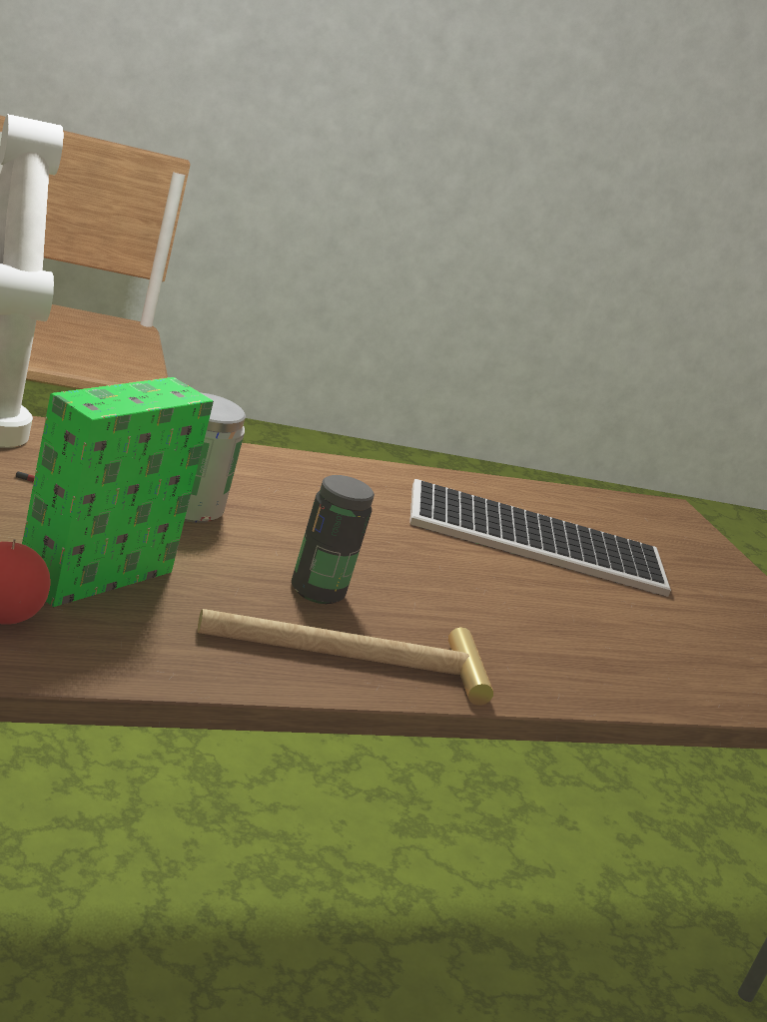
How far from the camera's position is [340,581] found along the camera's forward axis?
4.737ft

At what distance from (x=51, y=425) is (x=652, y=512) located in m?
1.056

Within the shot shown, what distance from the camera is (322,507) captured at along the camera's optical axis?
141.1 centimetres

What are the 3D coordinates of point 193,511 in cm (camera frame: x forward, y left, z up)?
(153.1, 22.3, -0.1)

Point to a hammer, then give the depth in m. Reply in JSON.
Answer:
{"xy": [360, 647], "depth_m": 1.356}

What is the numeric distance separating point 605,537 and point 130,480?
30.27 inches

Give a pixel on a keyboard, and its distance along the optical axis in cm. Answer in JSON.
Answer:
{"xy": [537, 537], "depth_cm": 175.1}

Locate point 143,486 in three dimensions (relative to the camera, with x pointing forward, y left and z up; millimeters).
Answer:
(1317, 242, 25)

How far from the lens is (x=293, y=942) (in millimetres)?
2049

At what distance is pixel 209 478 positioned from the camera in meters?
1.517

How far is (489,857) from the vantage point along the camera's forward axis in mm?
2378

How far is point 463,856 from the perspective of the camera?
2359 millimetres

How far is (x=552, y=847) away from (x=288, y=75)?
216.0 centimetres

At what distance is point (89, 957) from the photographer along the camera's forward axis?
1.907 m

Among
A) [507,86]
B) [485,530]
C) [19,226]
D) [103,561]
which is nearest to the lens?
[103,561]

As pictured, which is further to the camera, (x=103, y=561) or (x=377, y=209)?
(x=377, y=209)

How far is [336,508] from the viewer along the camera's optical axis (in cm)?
140.5

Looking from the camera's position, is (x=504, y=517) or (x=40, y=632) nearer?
(x=40, y=632)

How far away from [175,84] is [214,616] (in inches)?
98.01
